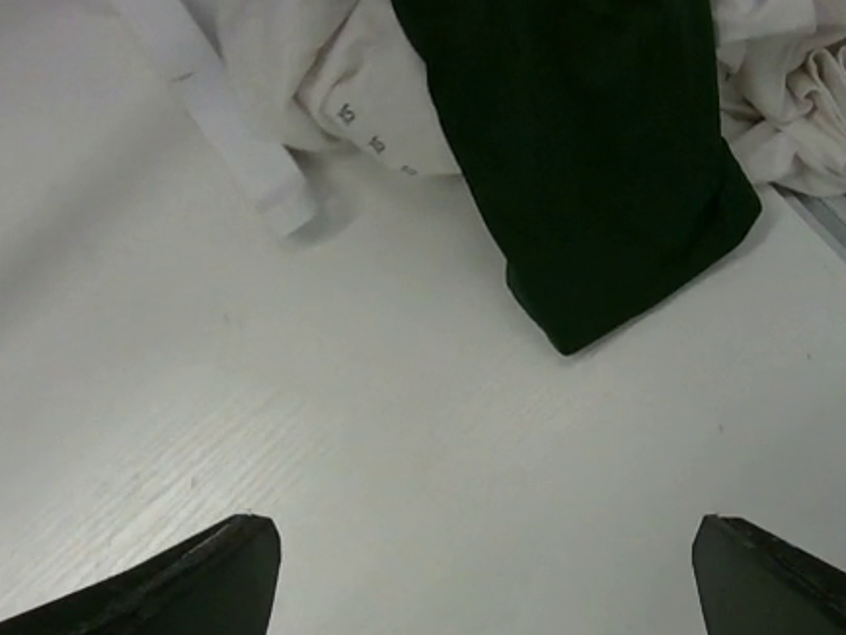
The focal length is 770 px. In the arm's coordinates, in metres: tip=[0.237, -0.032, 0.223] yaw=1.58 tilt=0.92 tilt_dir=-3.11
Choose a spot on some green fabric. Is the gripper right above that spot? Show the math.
Green fabric: pixel (574, 84)
Where the gripper would land: (505, 499)
Offset right in the image ~ 0.030 m
Offset up in the image ~ 0.161 m
Image right, in the arm's axes = (cos(yaw), sin(yaw)) = (cos(1.58), sin(1.58)) = (-0.009, 1.000)
Image up, in the arm's axes = (-sin(yaw), cos(yaw)) = (-1.000, -0.009)
Move = offset right * image right + offset up * image up = 0.030 * (-0.009, 1.000) + 0.161 * (-1.000, -0.009) = (-0.161, 0.029) m
New position = tip + move = (0.237, -0.032) + (-0.161, 0.029) = (0.076, -0.003) m
Length of the move = sqrt((-0.161)**2 + 0.029**2) = 0.164 m
Lined up (within 0.02 m)? 0.164 >= 0.02, so no
